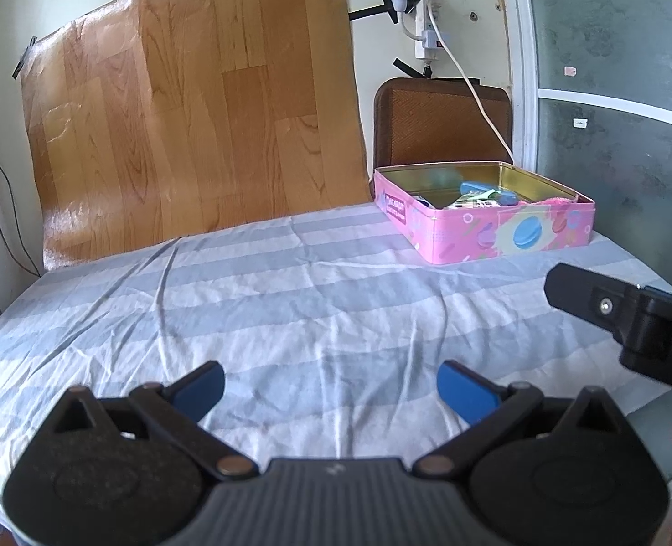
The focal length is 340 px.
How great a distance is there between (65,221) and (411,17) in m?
0.89

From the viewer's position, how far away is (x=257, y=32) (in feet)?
1.74

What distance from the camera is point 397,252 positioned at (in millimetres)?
455

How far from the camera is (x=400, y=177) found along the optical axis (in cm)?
66.8

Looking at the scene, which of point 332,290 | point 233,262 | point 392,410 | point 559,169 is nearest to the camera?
point 392,410

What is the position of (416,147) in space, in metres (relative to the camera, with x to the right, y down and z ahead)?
(0.175, -0.276, 0.698)

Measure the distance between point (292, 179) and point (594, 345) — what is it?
2.031 feet

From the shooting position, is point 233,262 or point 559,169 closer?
point 233,262

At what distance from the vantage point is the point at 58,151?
21.00 inches

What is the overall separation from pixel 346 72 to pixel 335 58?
39mm

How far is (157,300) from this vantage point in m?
0.40

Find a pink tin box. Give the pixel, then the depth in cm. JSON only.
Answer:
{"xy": [501, 232], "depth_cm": 40.4}

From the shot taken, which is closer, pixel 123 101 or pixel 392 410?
pixel 392 410

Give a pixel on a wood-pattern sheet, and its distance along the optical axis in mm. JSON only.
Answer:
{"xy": [200, 122], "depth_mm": 599}

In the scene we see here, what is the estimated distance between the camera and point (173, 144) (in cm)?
60.5

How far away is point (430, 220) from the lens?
39.7 cm

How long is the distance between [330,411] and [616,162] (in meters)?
0.67

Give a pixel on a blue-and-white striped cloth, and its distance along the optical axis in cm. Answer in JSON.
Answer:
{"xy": [305, 300], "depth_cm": 37.2}

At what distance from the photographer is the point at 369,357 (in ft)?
0.94

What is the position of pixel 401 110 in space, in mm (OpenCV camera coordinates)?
(138, -343, 653)

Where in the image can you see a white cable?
(478, 100)
